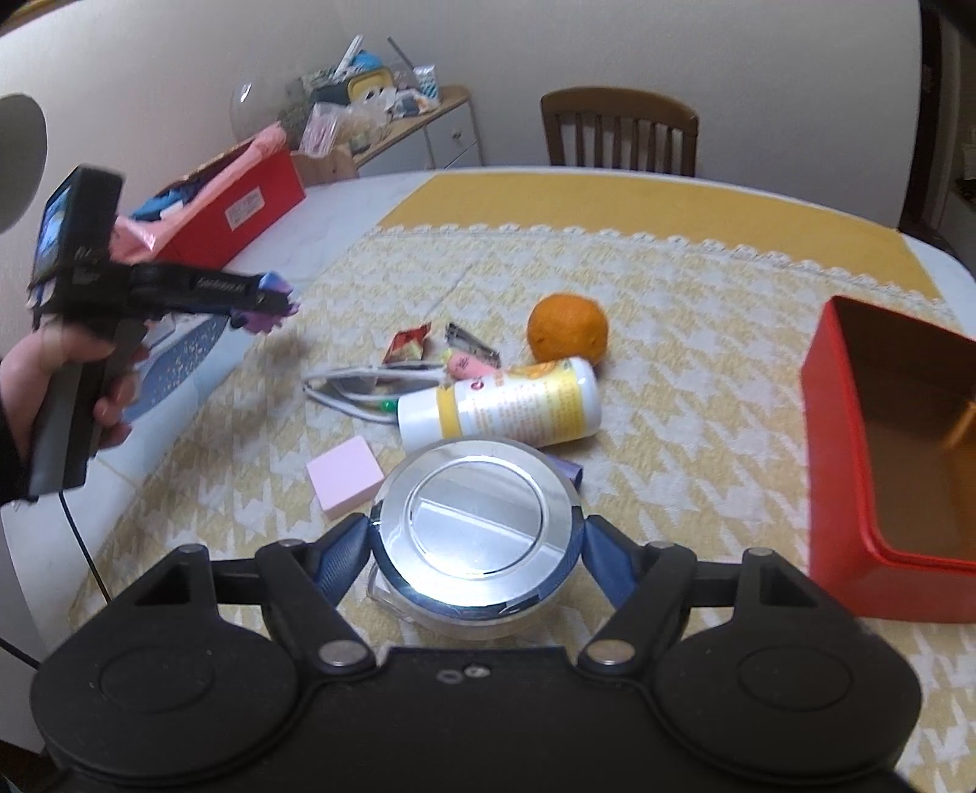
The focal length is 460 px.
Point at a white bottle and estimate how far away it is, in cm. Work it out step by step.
Location: (537, 405)
Edges: (400, 429), (599, 394)
Apparent size = √((599 - 400)² + (429 - 394)²) = 202 px
Actual size ≈ 10.7 cm
Depth = focal length · actual size / apparent size = 460 · 10.7 / 202 = 24.4 cm
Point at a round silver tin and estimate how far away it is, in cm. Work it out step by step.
Location: (476, 538)
Edges: (371, 535), (581, 540)
Apparent size = √((581 - 371)² + (540 - 535)²) = 210 px
Actual size ≈ 5.9 cm
Depth = focal length · actual size / apparent size = 460 · 5.9 / 210 = 12.9 cm
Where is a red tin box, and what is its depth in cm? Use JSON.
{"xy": [862, 438], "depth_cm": 15.4}
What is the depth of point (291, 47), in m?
0.802
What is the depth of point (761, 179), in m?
0.938
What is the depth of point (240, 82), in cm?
70.7
